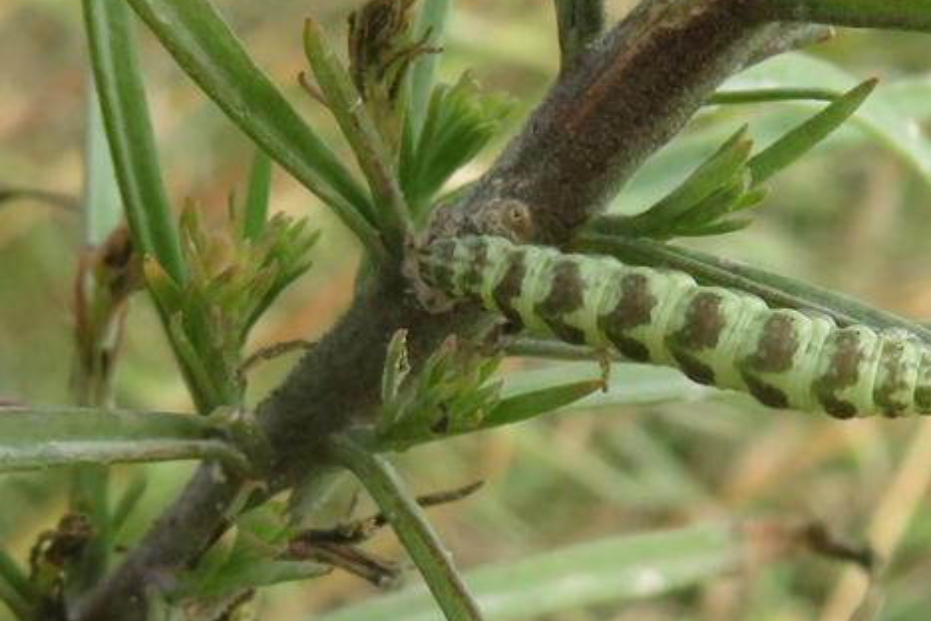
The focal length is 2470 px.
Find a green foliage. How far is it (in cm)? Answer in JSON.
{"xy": [733, 178], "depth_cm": 9.2}
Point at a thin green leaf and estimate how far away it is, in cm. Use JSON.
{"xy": [506, 596], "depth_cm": 12.4}
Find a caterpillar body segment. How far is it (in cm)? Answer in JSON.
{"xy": [707, 329], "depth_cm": 9.4}
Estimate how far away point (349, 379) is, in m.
0.094
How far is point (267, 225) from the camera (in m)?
0.097
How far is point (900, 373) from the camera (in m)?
0.094
